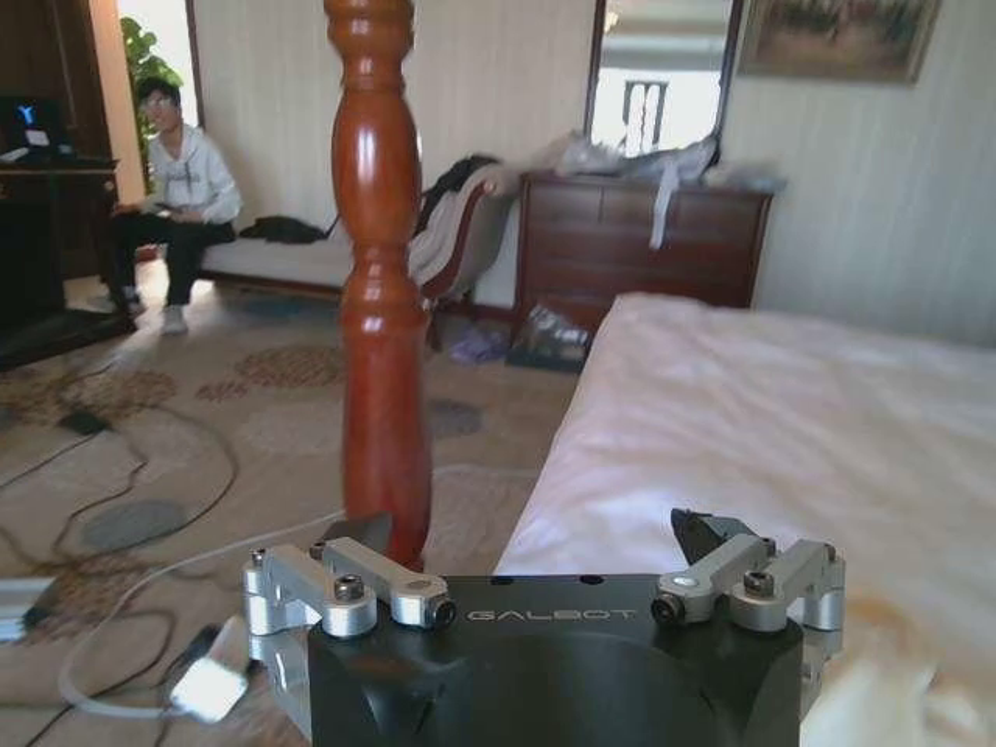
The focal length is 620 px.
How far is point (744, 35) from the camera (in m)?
3.007
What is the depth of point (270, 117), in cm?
374.6
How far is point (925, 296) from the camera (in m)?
3.198
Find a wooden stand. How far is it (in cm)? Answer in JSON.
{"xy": [375, 151], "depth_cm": 52.9}
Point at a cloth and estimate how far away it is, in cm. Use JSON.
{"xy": [195, 179], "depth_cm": 324.1}
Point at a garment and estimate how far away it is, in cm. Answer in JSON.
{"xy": [136, 229], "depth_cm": 332.1}
